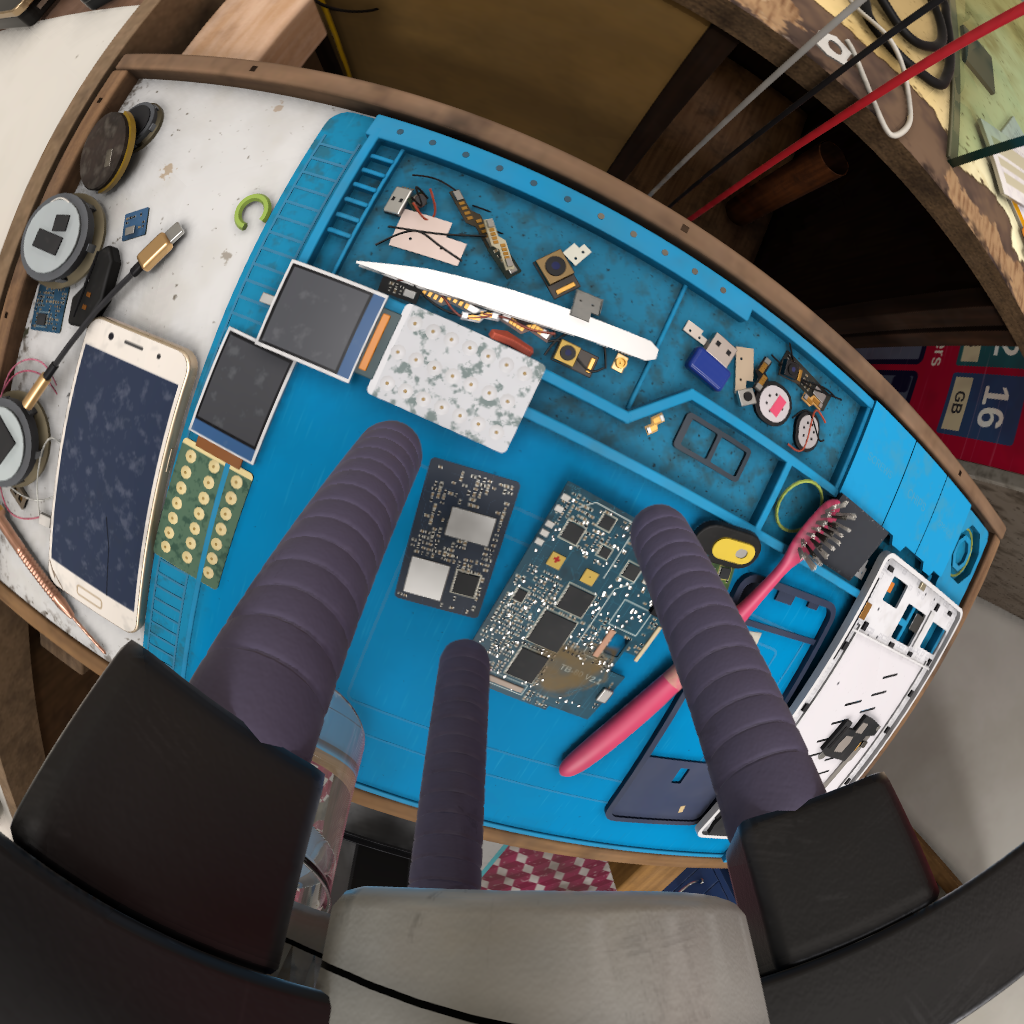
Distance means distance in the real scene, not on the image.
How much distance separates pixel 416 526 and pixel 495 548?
0.032m

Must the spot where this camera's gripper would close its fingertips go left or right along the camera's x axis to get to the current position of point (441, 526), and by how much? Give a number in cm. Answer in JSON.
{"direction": "left", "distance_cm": 2.6}

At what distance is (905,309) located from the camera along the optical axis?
0.900 ft

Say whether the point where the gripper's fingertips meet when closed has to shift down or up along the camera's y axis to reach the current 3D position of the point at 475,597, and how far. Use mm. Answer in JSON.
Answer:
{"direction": "down", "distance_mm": 25}

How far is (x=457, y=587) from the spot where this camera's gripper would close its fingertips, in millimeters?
60

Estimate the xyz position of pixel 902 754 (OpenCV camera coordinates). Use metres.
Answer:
(1.346, 0.836, 1.123)

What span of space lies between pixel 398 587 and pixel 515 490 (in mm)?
62

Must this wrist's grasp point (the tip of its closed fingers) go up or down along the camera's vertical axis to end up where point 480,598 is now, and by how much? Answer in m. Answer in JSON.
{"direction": "down", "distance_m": 0.026}

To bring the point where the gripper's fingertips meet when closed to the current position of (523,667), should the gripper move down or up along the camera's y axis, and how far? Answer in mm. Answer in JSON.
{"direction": "down", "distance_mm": 58}

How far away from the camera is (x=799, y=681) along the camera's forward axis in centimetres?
22.2

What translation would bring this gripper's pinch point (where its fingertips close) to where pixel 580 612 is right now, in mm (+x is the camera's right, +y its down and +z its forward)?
(30, 32, 56)

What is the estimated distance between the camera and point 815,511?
0.622 ft

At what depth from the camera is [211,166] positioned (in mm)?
143

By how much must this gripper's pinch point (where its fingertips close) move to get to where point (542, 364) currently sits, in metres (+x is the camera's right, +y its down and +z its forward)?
(0.013, -0.063, 0.028)

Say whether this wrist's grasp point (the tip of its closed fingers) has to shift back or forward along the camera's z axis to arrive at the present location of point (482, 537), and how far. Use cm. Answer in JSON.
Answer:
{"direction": "forward", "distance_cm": 4.8}

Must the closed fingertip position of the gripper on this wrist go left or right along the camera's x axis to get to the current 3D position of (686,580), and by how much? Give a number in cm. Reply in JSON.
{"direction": "right", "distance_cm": 3.9}

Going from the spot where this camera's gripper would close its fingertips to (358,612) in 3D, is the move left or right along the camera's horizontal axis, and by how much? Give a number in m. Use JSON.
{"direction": "left", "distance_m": 0.021}

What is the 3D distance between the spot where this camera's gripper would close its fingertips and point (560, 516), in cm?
4.9

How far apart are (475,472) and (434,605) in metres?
0.058

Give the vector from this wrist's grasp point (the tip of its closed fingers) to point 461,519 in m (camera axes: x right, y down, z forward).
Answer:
(-0.018, -0.007, 0.045)
